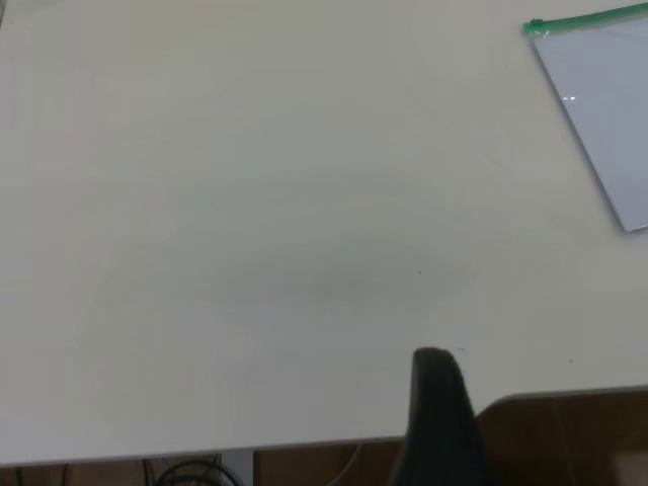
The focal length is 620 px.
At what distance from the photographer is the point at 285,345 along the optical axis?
48.1 cm

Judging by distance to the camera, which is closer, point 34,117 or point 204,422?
point 204,422

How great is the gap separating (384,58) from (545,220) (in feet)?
0.724

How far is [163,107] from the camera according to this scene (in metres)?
0.587

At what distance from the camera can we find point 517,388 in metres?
0.457

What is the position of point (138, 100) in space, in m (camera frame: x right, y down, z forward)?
(-0.183, -0.142, 0.592)

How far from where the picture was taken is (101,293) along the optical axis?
19.98 inches

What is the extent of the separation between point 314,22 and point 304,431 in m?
0.400

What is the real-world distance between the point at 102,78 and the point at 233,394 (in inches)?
13.48

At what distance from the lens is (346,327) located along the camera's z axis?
19.06 inches

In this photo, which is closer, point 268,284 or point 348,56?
point 268,284

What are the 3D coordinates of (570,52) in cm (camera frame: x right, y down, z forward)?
(22.3, -18.5, 58.4)

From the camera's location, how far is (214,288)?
505mm

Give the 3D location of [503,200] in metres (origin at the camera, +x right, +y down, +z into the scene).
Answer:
(0.146, -0.042, 0.525)

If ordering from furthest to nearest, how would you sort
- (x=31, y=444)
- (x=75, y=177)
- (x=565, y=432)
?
(x=565, y=432) > (x=75, y=177) > (x=31, y=444)

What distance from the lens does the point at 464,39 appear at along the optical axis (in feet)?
1.980

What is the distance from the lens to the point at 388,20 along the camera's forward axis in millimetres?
620

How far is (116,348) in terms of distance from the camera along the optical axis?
1.596 ft

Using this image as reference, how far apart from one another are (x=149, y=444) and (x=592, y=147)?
433 millimetres

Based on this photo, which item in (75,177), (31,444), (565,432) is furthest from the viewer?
(565,432)

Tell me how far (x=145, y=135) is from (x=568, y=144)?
37.9 centimetres

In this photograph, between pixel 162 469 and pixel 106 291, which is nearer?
pixel 106 291

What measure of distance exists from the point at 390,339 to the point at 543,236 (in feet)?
0.504
